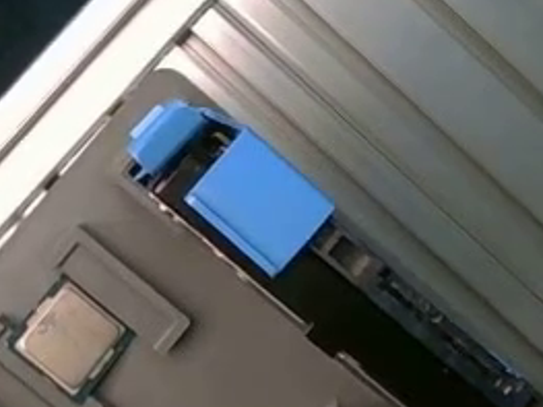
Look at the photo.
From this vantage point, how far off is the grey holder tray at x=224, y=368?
33cm
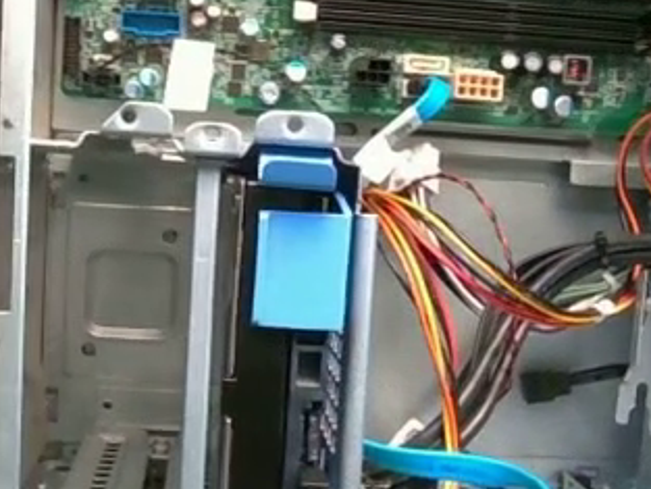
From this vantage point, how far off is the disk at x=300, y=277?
18cm
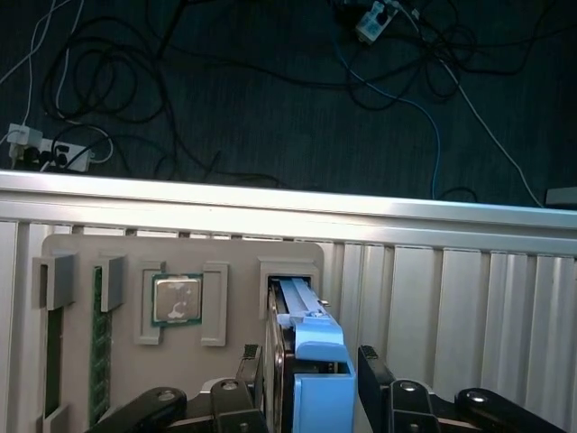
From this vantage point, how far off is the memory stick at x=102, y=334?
25cm
